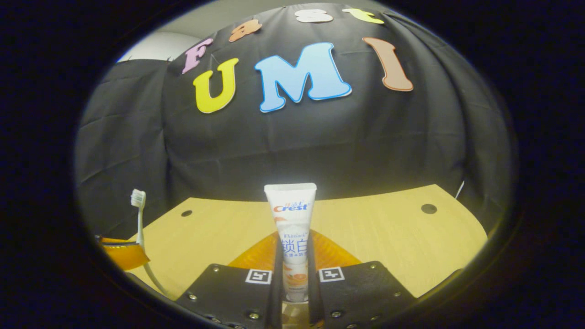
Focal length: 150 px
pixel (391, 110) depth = 0.396 metres
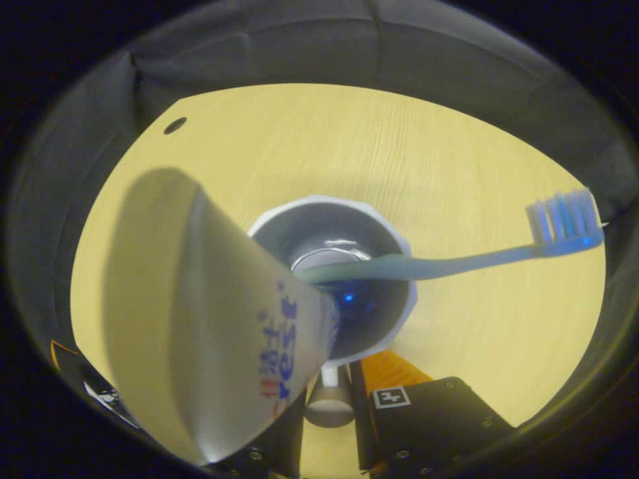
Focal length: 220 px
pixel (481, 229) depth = 0.180 metres
